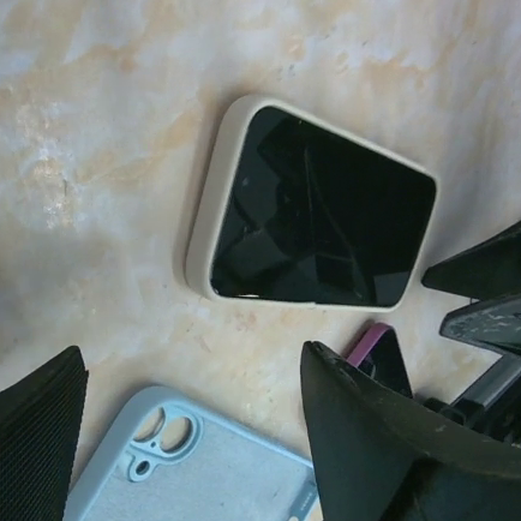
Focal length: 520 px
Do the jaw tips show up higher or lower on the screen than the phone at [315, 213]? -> In the picture, the jaw tips appear lower than the phone at [315, 213].
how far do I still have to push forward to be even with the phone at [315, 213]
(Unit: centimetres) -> The gripper's remaining advance to be level with the phone at [315, 213] is 7.7 centimetres.
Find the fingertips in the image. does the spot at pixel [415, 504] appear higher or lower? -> In the image, the spot at pixel [415, 504] appears lower than the fingertips.
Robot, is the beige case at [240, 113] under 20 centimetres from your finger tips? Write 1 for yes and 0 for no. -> 1
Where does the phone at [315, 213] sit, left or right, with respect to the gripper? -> Relative to my fingers, the phone at [315, 213] is on my right.
